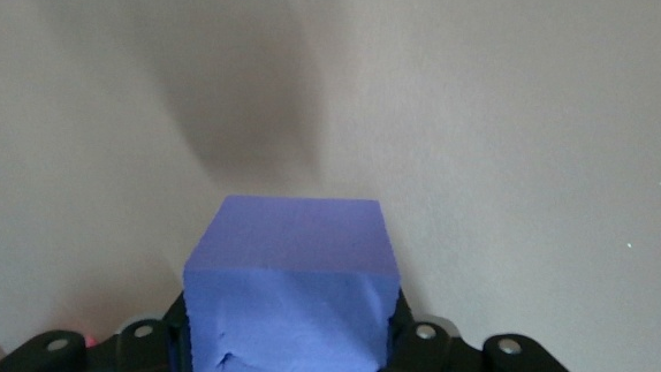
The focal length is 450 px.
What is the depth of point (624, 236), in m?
0.272
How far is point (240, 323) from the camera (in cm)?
12.1
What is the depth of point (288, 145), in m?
0.249
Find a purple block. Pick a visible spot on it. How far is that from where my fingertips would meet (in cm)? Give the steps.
Where the fingertips would meet: at (295, 306), depth ~ 16.4 cm
Purple block: at (293, 276), depth ~ 11.9 cm
Forward = object depth - fingertip depth = 11.9 - 16.4 = -4.5 cm
Right of the fingertips ~ 0.2 cm
Down from the fingertips ~ -2.5 cm
Straight-line distance = sqrt(forward**2 + right**2 + down**2) = sqrt((-4.5)**2 + 0.2**2 + (-2.5)**2) = 5.2 cm
